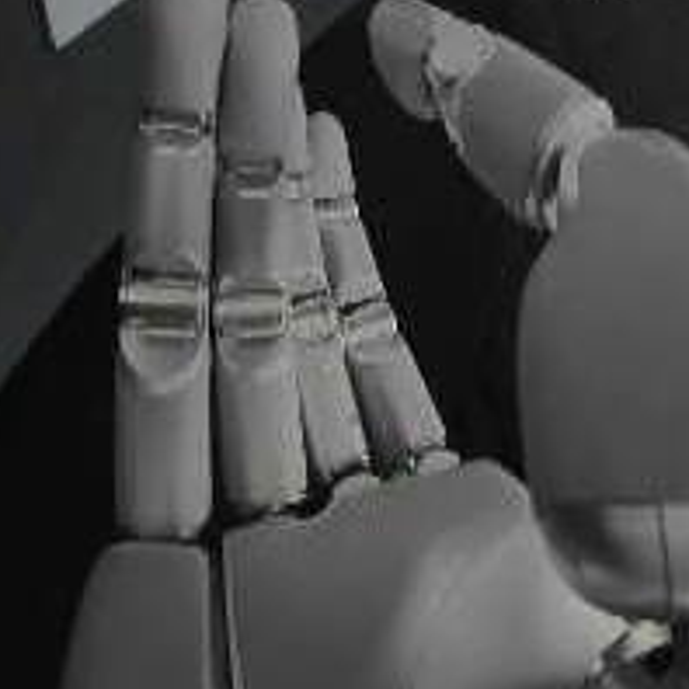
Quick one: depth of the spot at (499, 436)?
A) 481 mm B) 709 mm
B
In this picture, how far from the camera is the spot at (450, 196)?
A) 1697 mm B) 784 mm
B
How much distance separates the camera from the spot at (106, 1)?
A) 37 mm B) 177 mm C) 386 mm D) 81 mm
B
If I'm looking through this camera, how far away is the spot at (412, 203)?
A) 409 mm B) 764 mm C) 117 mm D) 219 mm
B
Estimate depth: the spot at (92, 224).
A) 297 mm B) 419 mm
A
